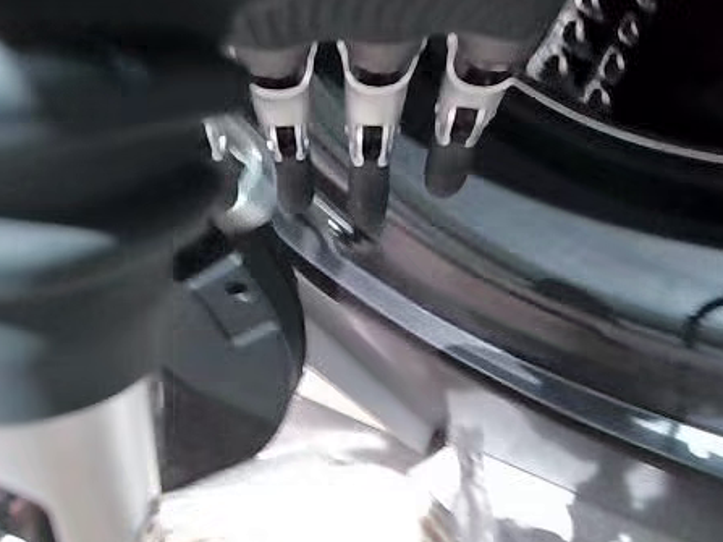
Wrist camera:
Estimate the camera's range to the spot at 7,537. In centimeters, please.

6.1 cm

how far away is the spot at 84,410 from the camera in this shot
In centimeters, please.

5.8 cm

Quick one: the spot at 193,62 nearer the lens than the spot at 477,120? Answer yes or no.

Yes

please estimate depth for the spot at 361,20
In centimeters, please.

7.3 cm

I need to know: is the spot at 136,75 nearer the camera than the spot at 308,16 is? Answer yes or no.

Yes

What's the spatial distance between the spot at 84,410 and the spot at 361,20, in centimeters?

6.2 cm

